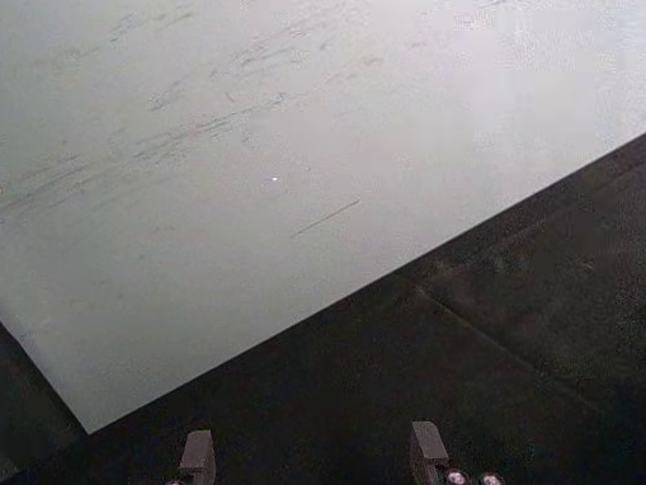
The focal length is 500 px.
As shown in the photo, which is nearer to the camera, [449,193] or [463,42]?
[463,42]

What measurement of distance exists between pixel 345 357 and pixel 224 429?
105 mm

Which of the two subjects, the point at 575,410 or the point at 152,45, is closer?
the point at 575,410

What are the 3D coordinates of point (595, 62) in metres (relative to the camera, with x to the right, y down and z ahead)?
(0.469, -0.310, 0.888)

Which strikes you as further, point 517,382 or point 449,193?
point 449,193

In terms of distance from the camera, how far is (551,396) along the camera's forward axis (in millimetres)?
303

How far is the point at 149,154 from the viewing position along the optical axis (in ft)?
2.105

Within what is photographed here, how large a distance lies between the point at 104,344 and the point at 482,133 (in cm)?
67.4

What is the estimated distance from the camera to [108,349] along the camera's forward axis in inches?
27.39

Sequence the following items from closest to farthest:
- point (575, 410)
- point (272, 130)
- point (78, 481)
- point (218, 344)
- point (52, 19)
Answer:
1. point (575, 410)
2. point (78, 481)
3. point (52, 19)
4. point (272, 130)
5. point (218, 344)

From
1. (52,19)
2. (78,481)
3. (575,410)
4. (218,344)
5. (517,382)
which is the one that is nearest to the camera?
(575,410)

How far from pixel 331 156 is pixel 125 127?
292 mm

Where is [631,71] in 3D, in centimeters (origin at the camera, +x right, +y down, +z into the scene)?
(55.2, -30.6, 92.7)

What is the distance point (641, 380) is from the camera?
0.299m

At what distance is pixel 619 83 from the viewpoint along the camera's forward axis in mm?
925

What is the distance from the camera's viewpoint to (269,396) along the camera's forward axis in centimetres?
37.4

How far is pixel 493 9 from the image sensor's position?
0.778 meters

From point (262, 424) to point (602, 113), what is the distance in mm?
875

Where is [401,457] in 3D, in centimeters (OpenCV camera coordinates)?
(4.6, 12.6, 29.3)

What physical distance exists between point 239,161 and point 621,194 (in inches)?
17.81

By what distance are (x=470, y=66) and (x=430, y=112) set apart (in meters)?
0.094

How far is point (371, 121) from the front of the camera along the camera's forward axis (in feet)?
2.466

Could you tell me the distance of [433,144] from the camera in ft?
2.646
